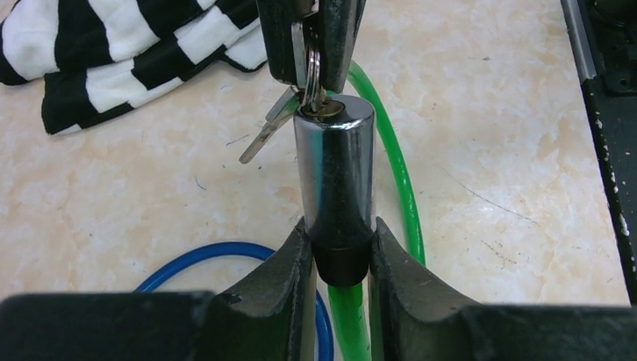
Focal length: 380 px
Prompt: i need the depth for the striped cloth at (x=116, y=46)
Answer in cm.
Response: ~41.9 cm.

Prompt: From where this photo was taken, how far away is the point at (x=46, y=13)? Answer in cm.
Response: ~43.3 cm.

Prompt: distance from camera to the point at (x=268, y=285)? Answer in cm.
Response: ~8.3 cm.

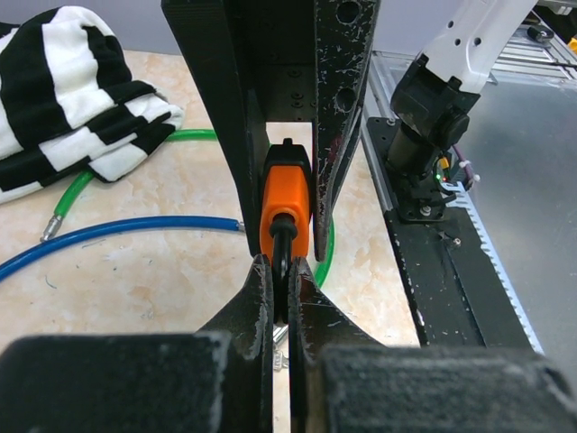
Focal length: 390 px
Prompt: i need the depth for the point at (x=479, y=158)
Answer in cm.
Response: ~59.6 cm.

Prompt: From where this photo was taken, how far away is the point at (x=131, y=43)? Answer in cm.
Response: ~62.7 cm.

Prompt: distance from camera to the point at (x=88, y=32)? Answer in cm.
Response: ~50.0 cm.

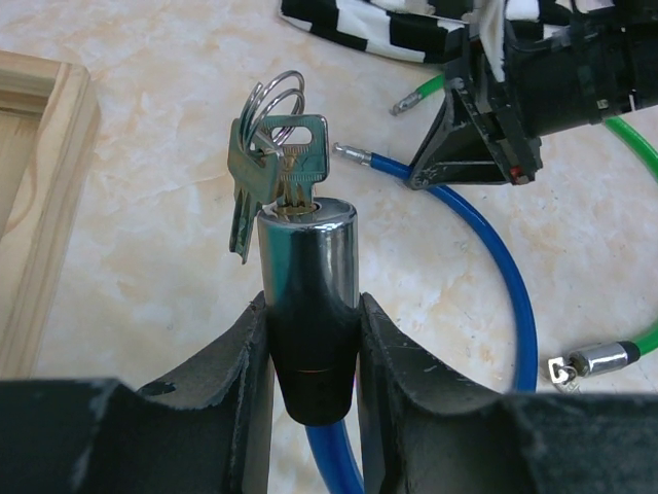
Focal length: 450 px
Prompt: i need the depth for the point at (x=163, y=154)
Answer in cm.
Response: ~33.3 cm.

Prompt: From where this photo was taken, how far away is the chrome lock barrel at (x=308, y=251)? Answer in cm.
Response: ~10.2 cm.

Prompt: distance from camera to the point at (x=280, y=40)? Answer in cm.
Response: ~41.1 cm.

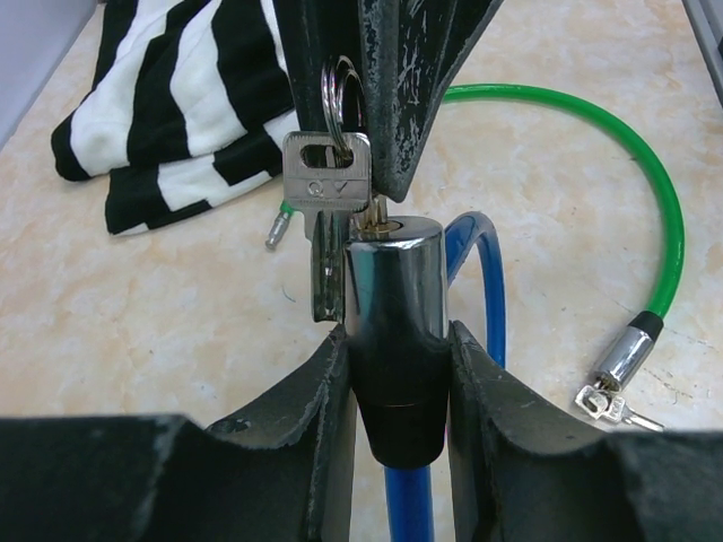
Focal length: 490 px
Prompt: i need the depth for the spare key at (x=327, y=181)
Answer in cm.
Response: ~10.2 cm.

Prompt: From where this photo was taken, how far away is the silver key at (x=374, y=212)? Answer in cm.
Response: ~10.9 cm.

Prompt: distance from camera to the point at (x=686, y=175)? Answer in cm.
Response: ~37.4 cm.

